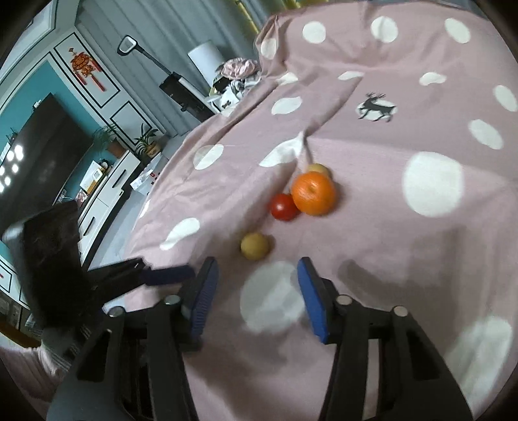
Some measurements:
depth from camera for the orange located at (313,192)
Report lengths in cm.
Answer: Roughly 17.8 cm from the viewpoint.
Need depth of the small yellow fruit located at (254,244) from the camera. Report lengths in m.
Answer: Looks like 0.190 m.
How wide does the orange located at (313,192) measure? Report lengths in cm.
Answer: roughly 4.3 cm
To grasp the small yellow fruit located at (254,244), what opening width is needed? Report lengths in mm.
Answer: Close to 29 mm.
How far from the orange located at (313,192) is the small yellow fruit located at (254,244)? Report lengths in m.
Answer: Straight line: 0.075 m.
